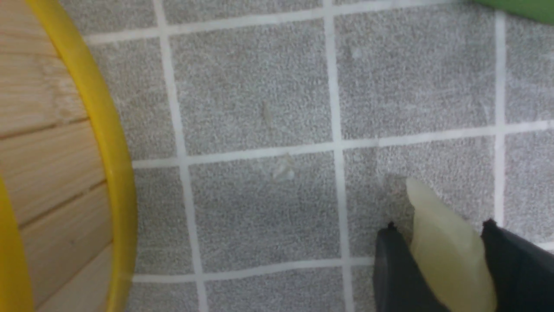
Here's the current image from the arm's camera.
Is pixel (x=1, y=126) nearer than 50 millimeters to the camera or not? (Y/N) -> N
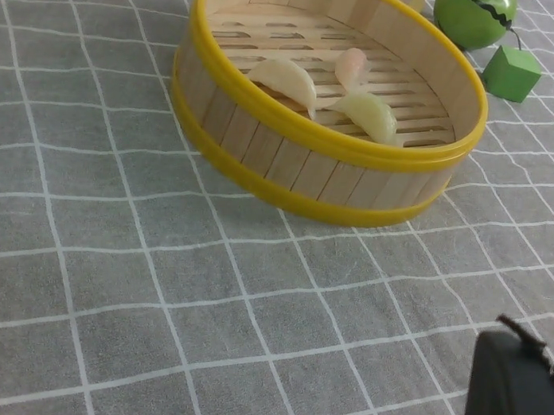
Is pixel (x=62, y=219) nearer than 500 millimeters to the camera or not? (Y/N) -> Y
